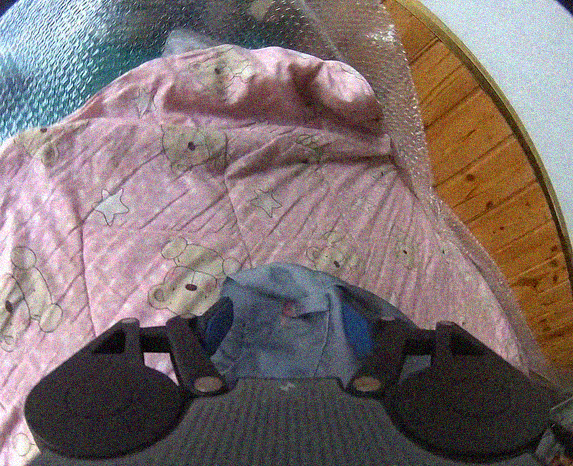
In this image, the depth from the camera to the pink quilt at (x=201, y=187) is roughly 21 centimeters.
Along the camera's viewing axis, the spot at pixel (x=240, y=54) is 22 centimeters out.
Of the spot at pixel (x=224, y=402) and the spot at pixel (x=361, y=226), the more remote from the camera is the spot at pixel (x=361, y=226).
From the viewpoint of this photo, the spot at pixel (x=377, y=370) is 6 centimeters away.
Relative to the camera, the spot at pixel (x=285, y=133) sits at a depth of 26 centimeters.
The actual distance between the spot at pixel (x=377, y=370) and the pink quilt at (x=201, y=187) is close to 19 centimeters.
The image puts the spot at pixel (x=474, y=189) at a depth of 36 centimeters.
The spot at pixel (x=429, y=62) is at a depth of 28 centimeters.
